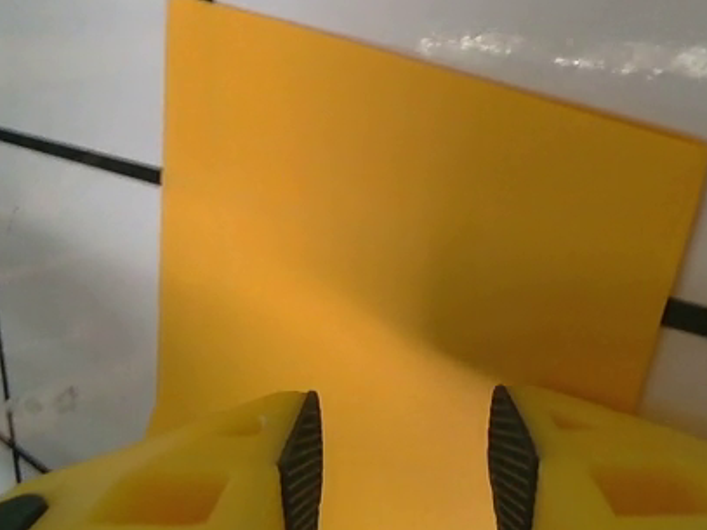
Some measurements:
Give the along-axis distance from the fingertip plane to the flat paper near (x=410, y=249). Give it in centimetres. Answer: 1.9 cm
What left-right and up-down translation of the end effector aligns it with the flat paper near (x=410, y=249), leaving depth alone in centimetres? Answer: 0.1 cm right, 1.6 cm up
